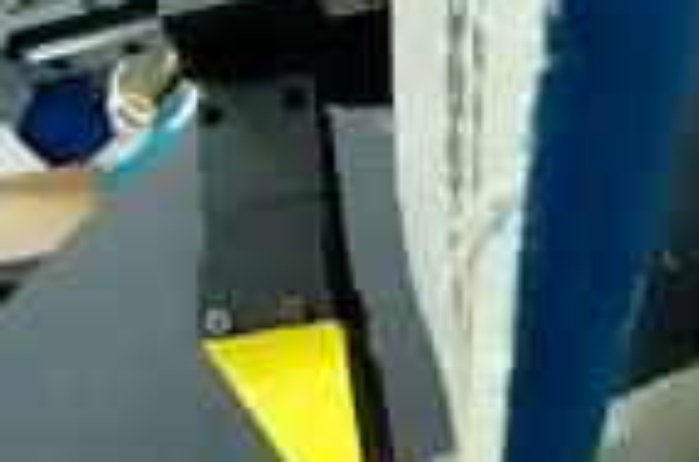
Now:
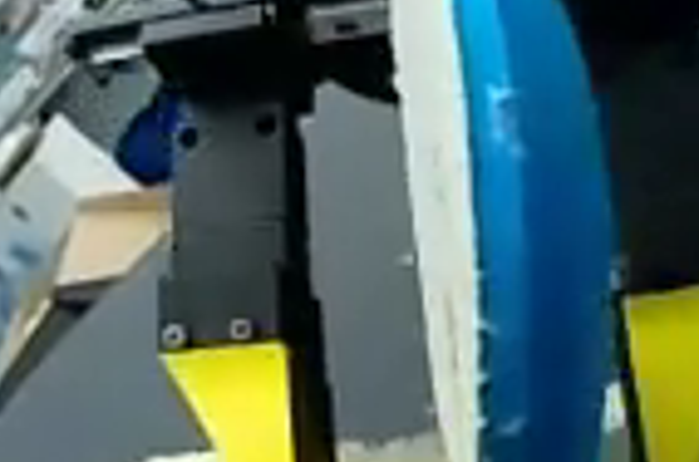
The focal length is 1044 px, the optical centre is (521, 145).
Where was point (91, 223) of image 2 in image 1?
out of view
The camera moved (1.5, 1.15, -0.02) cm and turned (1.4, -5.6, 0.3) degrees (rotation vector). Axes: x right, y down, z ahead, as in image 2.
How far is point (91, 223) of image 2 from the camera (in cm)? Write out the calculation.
Same point in image 1: out of view, so can't triangulate
Estimated depth ≈ 153.7 cm
